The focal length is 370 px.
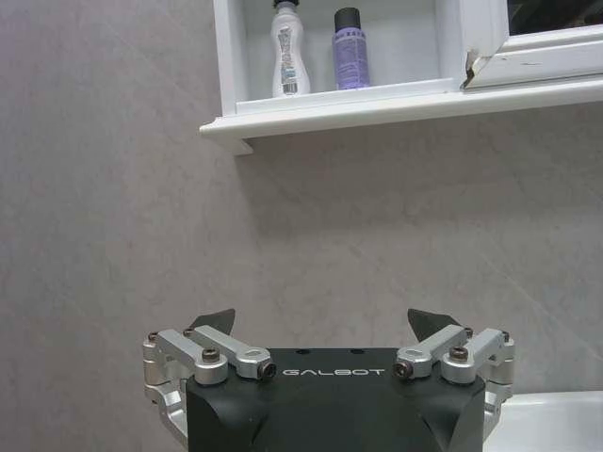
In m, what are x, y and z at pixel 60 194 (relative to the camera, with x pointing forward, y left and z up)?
(0.584, 0.384, 0.058)

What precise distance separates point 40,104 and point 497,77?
2.149 feet

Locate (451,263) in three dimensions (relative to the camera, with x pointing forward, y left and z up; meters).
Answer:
(0.518, -0.208, -0.045)

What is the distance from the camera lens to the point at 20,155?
1.939ft

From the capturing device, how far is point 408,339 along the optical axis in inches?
20.81

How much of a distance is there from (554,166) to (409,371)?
19.78 inches

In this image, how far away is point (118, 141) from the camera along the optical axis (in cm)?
57.1

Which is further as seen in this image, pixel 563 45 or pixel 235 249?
pixel 235 249

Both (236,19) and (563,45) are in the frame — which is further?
(236,19)

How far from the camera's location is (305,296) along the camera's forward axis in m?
0.542

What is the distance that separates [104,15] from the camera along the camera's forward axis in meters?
0.569

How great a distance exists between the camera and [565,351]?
504 mm

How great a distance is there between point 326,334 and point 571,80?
42.7 cm

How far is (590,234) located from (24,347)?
0.868 meters

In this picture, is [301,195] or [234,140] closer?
[234,140]

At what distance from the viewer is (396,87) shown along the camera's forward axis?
42.1 cm

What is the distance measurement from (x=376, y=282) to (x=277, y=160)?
0.742ft

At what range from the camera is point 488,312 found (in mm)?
514

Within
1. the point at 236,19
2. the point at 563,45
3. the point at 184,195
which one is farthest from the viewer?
the point at 184,195

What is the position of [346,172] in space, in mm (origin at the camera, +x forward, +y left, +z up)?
(531, -62, 83)

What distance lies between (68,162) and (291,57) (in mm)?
389

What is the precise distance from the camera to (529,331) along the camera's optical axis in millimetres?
509

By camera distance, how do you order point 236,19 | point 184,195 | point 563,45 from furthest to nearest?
point 184,195 → point 236,19 → point 563,45
